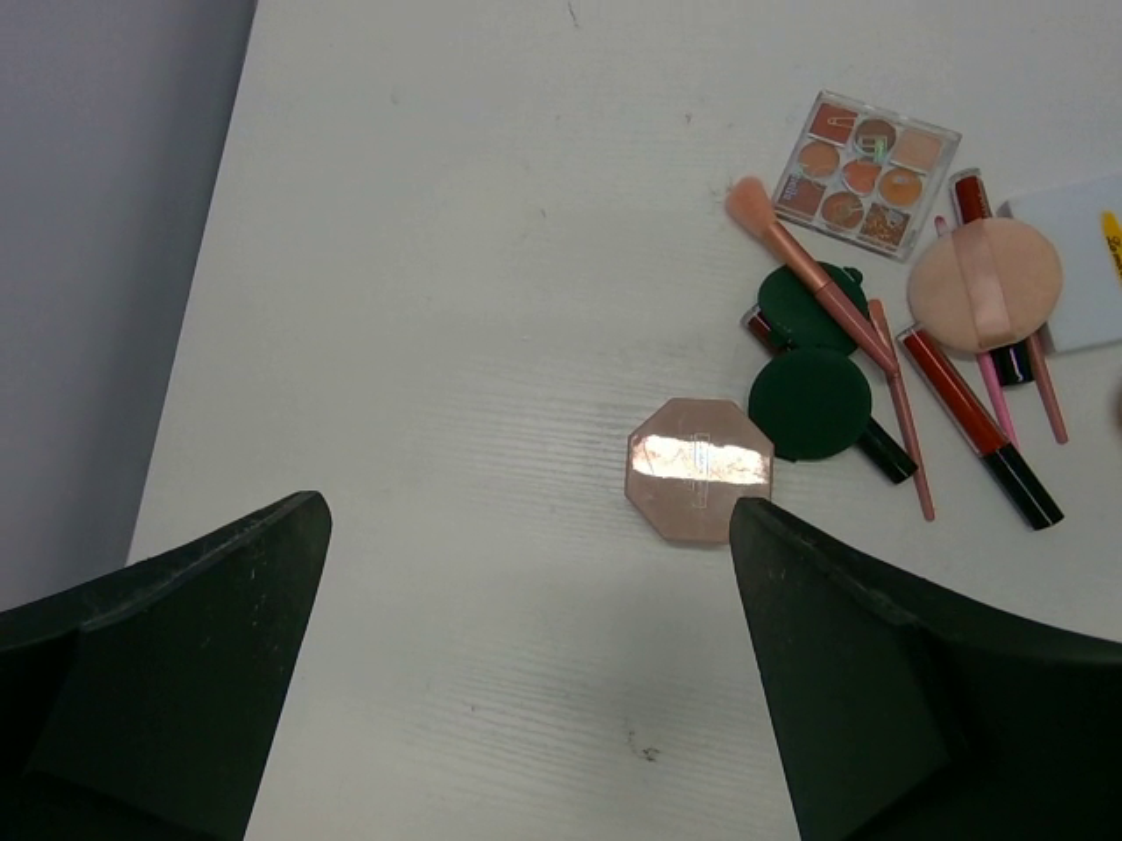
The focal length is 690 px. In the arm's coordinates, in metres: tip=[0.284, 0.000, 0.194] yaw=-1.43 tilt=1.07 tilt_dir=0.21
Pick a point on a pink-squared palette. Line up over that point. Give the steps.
Pink-squared palette: at (866, 167)
Where the gripper would land: (593, 536)
Offset right in the picture ≈ 0.135 m
Offset up in the picture ≈ 0.176 m
Picture right, in the arm's axes = (cos(yaw), sin(yaw)) = (cos(-1.43), sin(-1.43)) = (0.140, -0.990)
Picture up, in the arm's axes = (-sin(yaw), cos(yaw)) = (0.990, 0.140)
Move = offset right · picture right + offset up · picture up = 0.135 · (0.140, -0.990) + 0.176 · (0.990, 0.140) = (0.193, -0.109) m
New position = tip + move = (0.284, 0.000) + (0.193, -0.109) = (0.477, -0.109) m
Distance to move = √(0.193² + (-0.109)²) = 0.222 m
Lined up before the move (within 0.02 m)? 0.222 ≥ 0.02, so no
